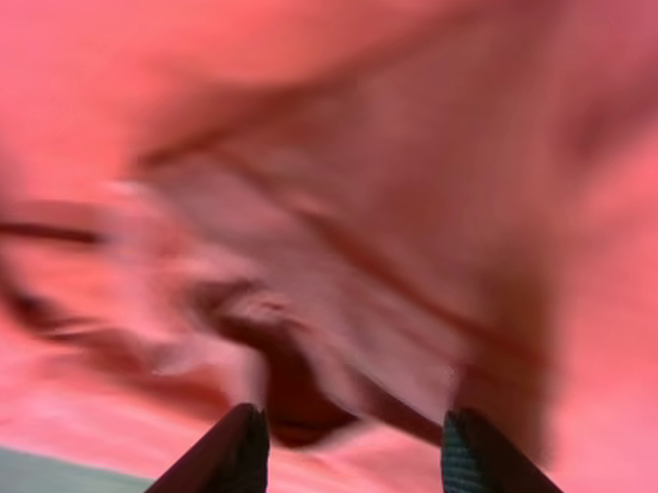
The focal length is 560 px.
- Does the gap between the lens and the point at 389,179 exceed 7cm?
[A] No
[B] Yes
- B
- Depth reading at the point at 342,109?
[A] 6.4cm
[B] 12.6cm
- B
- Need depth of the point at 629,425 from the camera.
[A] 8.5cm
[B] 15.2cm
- B
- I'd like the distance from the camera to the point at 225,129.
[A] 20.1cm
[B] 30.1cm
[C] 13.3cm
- C
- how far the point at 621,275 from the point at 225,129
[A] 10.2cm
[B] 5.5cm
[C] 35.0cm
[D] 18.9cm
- A
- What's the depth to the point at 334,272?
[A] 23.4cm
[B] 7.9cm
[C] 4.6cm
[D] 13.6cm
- D
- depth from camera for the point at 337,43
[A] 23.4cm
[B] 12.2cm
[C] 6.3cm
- B
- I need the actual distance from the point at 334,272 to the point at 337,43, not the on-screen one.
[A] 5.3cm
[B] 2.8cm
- A
